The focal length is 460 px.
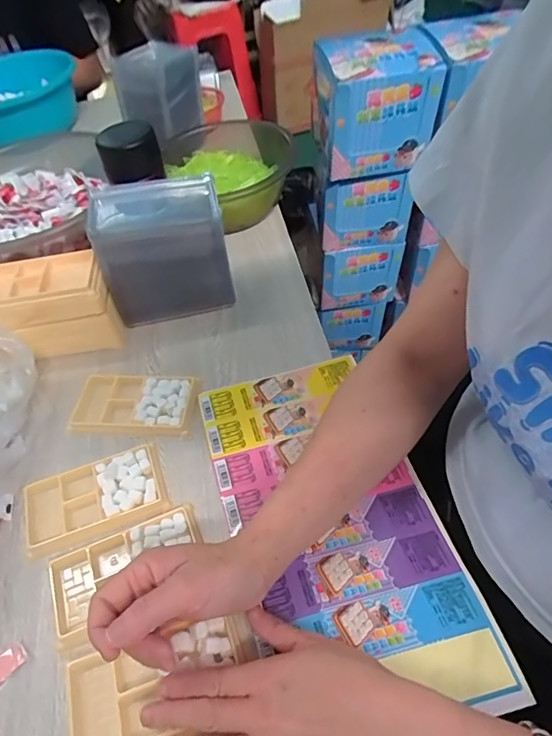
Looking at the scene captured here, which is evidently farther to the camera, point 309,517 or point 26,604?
point 26,604

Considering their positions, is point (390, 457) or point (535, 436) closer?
point (535, 436)

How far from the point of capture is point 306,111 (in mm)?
2630

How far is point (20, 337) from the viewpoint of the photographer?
52.3 centimetres

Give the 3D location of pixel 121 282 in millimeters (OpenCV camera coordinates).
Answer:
(-177, -96, 523)

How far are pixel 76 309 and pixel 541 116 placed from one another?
446mm

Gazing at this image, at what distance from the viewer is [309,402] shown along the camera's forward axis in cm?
47.9

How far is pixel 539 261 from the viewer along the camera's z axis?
25.1cm

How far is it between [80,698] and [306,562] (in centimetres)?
19.8

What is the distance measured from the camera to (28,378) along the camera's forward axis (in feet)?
1.553

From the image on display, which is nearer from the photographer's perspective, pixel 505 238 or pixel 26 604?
pixel 505 238

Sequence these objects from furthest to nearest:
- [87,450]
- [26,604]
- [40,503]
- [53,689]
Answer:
[87,450]
[40,503]
[26,604]
[53,689]

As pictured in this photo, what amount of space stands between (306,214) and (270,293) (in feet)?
2.397

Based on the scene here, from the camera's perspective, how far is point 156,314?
574mm

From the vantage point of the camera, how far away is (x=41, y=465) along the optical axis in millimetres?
451

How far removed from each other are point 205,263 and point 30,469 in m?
0.292

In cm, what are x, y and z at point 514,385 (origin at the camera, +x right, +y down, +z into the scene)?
(13.7, 1.2, 27.6)

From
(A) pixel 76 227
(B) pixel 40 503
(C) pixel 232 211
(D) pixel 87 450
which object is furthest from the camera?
(C) pixel 232 211

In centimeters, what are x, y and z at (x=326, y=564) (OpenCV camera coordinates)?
(4.0, 16.2, 36.5)

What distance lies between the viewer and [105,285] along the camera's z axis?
53.9 centimetres

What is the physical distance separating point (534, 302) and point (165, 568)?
0.266m

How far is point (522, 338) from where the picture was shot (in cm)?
26.6

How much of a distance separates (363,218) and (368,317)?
8.94 inches
